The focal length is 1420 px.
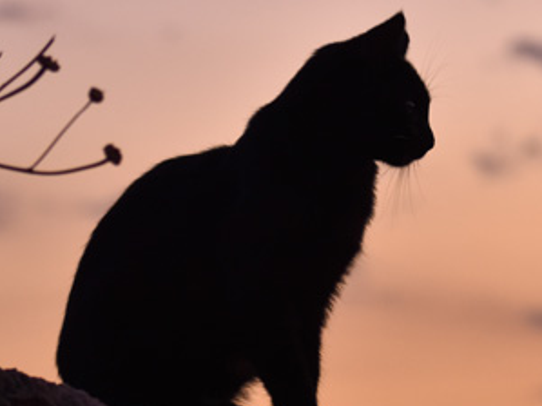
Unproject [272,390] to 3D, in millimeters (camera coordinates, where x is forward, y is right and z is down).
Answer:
(5658, 6, 739)

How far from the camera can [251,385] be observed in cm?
632

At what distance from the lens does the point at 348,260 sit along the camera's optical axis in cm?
605

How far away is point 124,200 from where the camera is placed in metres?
6.23

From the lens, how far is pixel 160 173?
6282 mm

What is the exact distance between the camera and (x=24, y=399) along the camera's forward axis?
3.76 m

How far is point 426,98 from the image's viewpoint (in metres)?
6.17

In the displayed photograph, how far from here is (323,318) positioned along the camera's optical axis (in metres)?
6.09

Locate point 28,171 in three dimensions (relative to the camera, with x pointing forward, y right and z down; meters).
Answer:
(3.49, -0.60, -0.08)

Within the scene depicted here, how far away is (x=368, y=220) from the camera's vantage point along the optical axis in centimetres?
616

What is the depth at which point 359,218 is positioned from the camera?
6.03 metres
